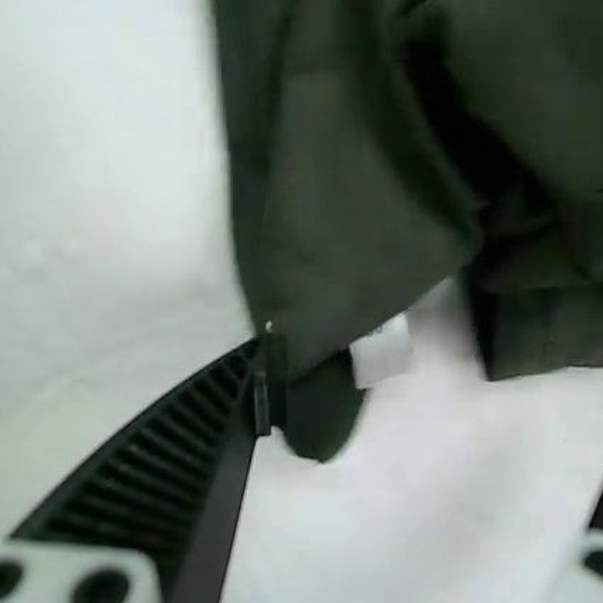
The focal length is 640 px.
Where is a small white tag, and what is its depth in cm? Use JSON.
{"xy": [381, 355], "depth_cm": 15.3}
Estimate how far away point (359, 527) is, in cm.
18.0
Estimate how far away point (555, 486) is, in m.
0.169
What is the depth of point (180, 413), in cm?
10.4
